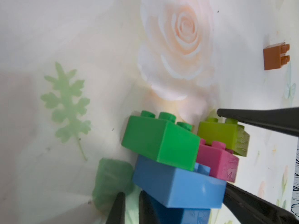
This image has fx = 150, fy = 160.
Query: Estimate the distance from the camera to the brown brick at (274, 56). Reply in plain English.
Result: Roughly 23.6 cm from the viewpoint.
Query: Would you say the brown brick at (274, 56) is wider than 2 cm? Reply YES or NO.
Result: YES.
